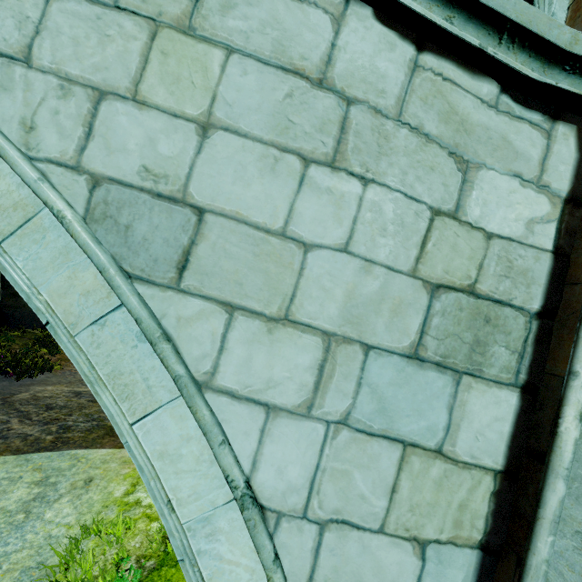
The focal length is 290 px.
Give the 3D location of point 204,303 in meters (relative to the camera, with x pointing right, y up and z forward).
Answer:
(-0.43, -0.06, 1.45)

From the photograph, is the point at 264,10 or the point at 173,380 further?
the point at 264,10

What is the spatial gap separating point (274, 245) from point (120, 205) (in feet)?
2.56

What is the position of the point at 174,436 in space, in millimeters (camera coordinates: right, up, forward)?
(-560, -695, 1395)

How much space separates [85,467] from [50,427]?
211 cm

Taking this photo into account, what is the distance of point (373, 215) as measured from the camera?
1.53m

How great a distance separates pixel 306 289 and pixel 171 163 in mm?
933

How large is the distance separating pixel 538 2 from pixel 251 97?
206cm

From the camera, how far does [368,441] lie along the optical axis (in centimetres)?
148

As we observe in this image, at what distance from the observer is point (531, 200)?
160cm

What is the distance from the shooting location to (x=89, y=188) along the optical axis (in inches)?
56.5

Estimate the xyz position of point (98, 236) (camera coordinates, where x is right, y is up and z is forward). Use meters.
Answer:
(-0.94, 0.26, 1.42)

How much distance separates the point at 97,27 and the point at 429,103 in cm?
176

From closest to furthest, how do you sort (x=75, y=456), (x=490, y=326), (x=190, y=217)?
(x=190, y=217) < (x=490, y=326) < (x=75, y=456)

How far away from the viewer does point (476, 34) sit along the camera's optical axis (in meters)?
1.53

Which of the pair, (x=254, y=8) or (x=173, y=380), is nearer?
(x=173, y=380)

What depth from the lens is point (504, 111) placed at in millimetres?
1614

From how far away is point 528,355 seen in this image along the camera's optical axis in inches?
61.6

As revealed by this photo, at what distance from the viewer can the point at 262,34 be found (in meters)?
1.52

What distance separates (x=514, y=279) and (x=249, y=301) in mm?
1426

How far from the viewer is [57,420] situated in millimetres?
7496

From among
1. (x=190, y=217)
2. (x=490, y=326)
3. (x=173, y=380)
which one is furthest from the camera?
(x=490, y=326)

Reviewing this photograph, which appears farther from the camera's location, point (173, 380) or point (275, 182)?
point (275, 182)
